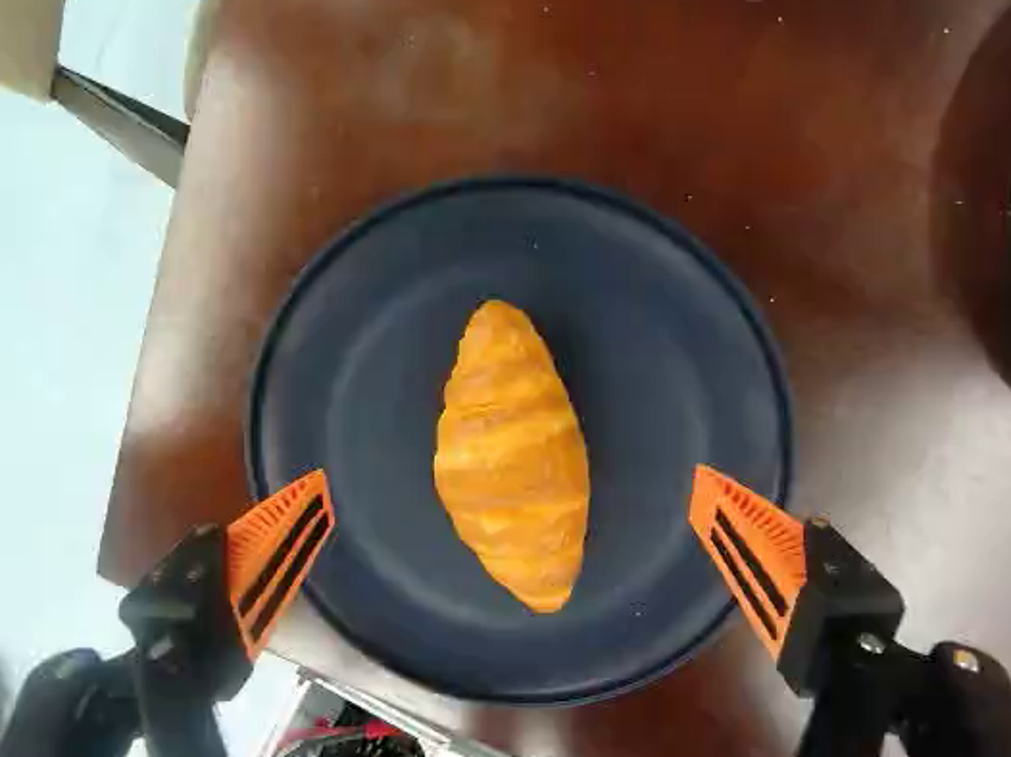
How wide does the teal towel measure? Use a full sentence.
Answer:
I can't spot any teal towel.
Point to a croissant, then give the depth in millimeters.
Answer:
<516, 458>, 182 mm
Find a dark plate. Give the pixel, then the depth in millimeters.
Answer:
<665, 373>, 210 mm
